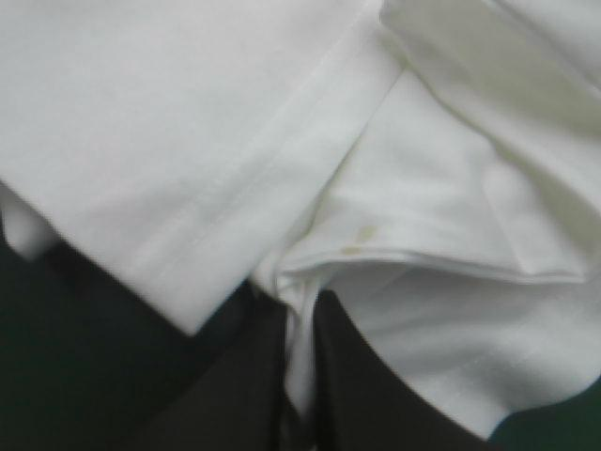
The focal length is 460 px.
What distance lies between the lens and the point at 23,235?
11.1cm

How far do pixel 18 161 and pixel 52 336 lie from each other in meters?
0.04

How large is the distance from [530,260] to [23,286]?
13.2 centimetres

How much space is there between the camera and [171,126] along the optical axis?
12.3 centimetres

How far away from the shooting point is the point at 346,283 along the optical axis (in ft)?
0.38

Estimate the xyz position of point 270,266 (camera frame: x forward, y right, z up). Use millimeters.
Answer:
(115, -6, -16)

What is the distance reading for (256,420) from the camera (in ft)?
0.21

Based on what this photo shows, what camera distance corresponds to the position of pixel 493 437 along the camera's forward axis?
0.12 metres

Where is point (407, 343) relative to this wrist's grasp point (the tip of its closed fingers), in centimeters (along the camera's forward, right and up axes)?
(0.0, 2.7, -0.5)

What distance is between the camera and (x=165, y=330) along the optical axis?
0.11 meters

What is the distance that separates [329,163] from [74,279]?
0.07 metres

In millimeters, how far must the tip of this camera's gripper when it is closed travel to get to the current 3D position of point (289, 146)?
47

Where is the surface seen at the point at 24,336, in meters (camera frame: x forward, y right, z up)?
(0.108, -0.063, -0.031)

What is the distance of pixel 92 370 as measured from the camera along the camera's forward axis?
109 millimetres

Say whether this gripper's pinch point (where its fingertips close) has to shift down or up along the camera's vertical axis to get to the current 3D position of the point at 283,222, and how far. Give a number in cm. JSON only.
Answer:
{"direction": "up", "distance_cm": 2.6}

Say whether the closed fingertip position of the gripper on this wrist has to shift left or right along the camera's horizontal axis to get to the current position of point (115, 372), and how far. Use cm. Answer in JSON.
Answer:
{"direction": "left", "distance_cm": 4.4}

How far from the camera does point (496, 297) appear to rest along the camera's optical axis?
0.13m

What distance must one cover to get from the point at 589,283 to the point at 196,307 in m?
0.11

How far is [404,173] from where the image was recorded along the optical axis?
0.13 m

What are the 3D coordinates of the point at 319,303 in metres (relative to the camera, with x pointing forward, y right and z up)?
(0.108, 0.005, -0.023)

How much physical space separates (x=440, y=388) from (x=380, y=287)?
3.1 centimetres
